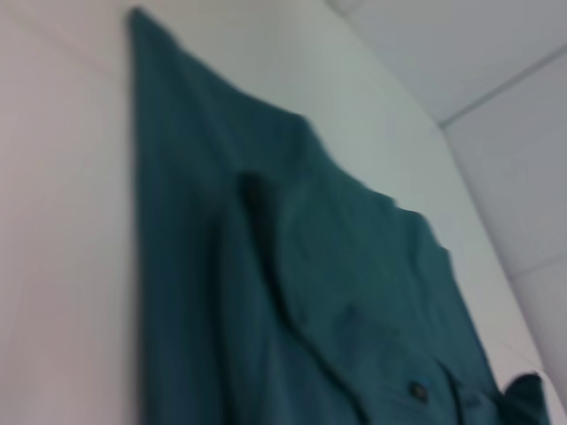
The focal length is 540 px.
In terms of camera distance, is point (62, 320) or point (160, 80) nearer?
point (62, 320)

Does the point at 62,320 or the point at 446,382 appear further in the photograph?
the point at 446,382

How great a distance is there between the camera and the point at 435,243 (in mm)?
674

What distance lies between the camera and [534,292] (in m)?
0.979

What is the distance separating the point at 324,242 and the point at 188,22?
0.722 ft

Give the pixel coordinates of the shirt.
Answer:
(292, 293)

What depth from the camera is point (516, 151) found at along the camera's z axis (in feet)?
3.596

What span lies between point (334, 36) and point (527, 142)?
0.491 meters

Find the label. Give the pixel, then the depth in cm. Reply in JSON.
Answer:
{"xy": [416, 390], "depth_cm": 45.3}

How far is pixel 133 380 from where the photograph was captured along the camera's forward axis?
0.238 m

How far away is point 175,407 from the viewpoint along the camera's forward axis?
0.239 m

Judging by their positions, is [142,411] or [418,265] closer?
[142,411]

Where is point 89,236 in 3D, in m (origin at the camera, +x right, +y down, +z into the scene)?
(-0.090, 0.010, 0.259)

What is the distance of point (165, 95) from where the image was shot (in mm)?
365

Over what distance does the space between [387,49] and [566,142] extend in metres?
0.384

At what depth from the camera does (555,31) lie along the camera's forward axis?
41.51 inches

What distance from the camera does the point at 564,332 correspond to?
0.921m

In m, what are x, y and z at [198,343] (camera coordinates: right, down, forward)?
(-0.040, 0.064, 0.270)

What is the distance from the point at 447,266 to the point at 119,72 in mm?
489
